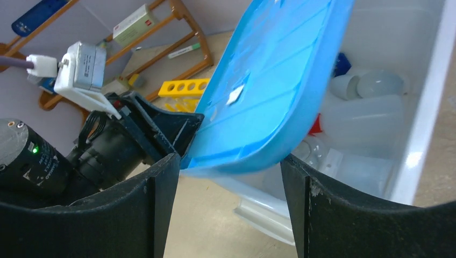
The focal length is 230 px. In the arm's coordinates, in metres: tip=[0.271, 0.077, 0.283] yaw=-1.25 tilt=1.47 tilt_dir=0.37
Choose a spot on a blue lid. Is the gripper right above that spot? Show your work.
Blue lid: pixel (260, 102)
Going straight down, the gripper lands at: (233, 160)
Error right in the image ≈ 0.015 m
Error up in the image ≈ 0.056 m
Image right, in the arm's axes = (cos(yaw), sin(yaw)) = (cos(-1.25), sin(-1.25)) = (0.315, -0.949)
Image up, in the arm's axes = (-sin(yaw), cos(yaw)) = (0.949, 0.315)
Move = error right × image right + error up × image up = 0.015 × (0.315, -0.949) + 0.056 × (0.949, 0.315) = (0.058, 0.003) m
New position = tip + move = (0.271, 0.077) + (0.058, 0.003) = (0.329, 0.080) m
Length of the move = √(0.058² + 0.003²) = 0.058 m
Lined up (within 0.02 m)? 0.058 ≥ 0.02, so no
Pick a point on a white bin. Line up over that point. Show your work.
White bin: pixel (399, 40)
Going straight down, the gripper lands at: (233, 160)
Error right in the image ≈ 0.184 m
Error up in the image ≈ 0.231 m
Image right, in the arm's axes = (cos(yaw), sin(yaw)) = (cos(-1.25), sin(-1.25)) = (0.315, -0.949)
Image up, in the arm's axes = (-sin(yaw), cos(yaw)) = (0.949, 0.315)
Move = error right × image right + error up × image up = 0.184 × (0.315, -0.949) + 0.231 × (0.949, 0.315) = (0.277, -0.102) m
New position = tip + move = (0.271, 0.077) + (0.277, -0.102) = (0.548, -0.025) m
Length of the move = √(0.277² + (-0.102)²) = 0.295 m
Lined up before moving (within 0.02 m)? 0.295 ≥ 0.02, so no
